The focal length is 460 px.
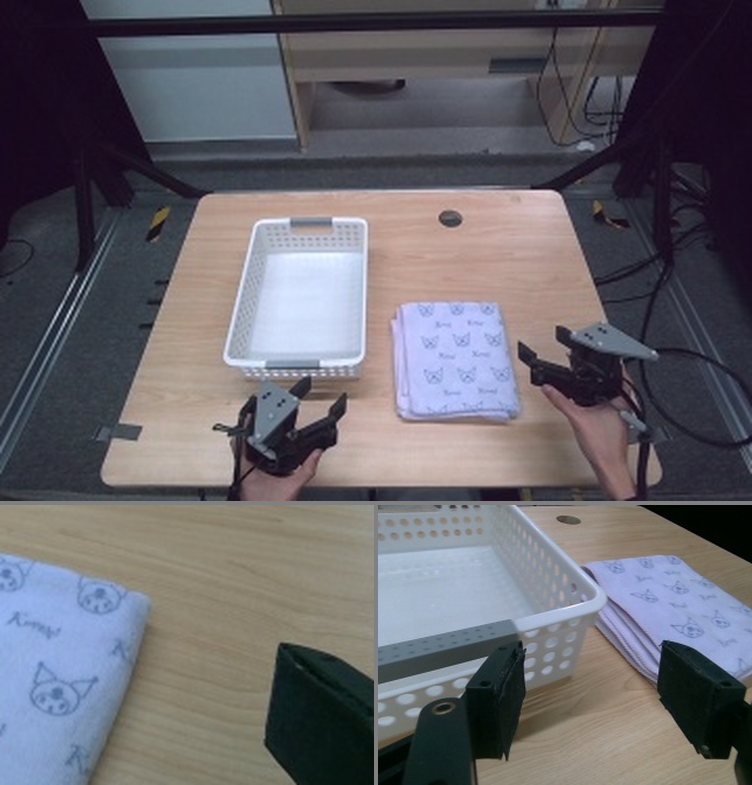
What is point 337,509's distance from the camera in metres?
0.34

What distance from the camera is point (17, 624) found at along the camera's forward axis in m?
0.21

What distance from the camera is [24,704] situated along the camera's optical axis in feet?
0.59

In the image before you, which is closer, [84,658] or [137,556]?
[84,658]

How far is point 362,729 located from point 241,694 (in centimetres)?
14.7

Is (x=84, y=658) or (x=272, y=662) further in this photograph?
(x=272, y=662)

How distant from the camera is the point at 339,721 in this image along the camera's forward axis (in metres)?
0.08

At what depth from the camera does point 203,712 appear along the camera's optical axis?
0.21m

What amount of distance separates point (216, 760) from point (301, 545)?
6.67 inches

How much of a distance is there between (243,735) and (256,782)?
0.86 inches

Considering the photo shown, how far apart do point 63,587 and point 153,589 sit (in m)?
0.06

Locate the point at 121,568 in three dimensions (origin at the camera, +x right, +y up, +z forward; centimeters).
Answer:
(-4.1, 4.8, 28.2)

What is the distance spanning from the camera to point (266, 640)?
0.25 metres

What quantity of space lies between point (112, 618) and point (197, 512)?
0.15 m

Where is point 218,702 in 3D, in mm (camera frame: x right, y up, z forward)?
(13, -27, 220)

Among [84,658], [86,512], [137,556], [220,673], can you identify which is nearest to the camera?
[84,658]

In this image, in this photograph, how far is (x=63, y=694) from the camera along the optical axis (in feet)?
0.61

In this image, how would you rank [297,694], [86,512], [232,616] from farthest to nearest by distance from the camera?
[86,512], [232,616], [297,694]

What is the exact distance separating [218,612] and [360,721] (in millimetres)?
186

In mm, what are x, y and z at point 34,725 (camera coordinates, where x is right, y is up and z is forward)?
(-61, -32, 174)

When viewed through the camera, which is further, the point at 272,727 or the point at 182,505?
the point at 182,505

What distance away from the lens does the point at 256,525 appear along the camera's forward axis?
0.33m

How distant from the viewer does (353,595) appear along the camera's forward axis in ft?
0.92
